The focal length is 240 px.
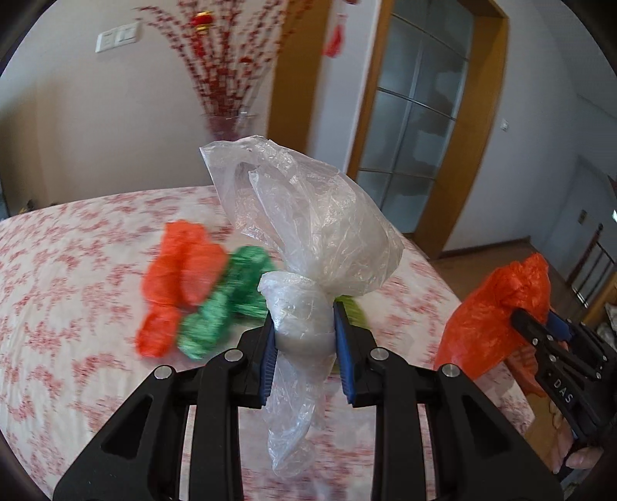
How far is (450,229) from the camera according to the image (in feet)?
5.019

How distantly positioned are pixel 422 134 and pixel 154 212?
1590 millimetres

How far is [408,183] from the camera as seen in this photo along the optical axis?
61.41 inches

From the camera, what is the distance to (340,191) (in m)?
0.120

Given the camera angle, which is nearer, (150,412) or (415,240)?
(150,412)

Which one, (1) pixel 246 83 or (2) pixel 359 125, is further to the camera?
(2) pixel 359 125

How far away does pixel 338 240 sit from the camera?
0.378 ft

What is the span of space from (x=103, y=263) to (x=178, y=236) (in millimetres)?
136

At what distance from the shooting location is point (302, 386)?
4.38 inches

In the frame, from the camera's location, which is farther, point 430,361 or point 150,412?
point 430,361

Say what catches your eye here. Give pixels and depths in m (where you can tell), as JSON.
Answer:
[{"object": "orange bag", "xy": [177, 278], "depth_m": 0.201}, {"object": "floral bedspread", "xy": [58, 270]}, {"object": "green bag", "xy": [224, 301], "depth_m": 0.198}, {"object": "clear plastic bag", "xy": [309, 216]}]

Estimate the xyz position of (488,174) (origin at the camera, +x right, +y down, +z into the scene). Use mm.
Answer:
(1371, -578, 1353)

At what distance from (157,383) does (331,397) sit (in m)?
0.156

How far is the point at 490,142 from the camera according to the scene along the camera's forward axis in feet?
3.808

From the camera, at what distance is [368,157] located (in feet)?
4.392

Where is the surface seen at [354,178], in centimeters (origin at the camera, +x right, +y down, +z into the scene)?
(21.2, -32.5, 102.4)

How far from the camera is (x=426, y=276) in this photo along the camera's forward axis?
0.326 m

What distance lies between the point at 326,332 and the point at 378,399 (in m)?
0.045
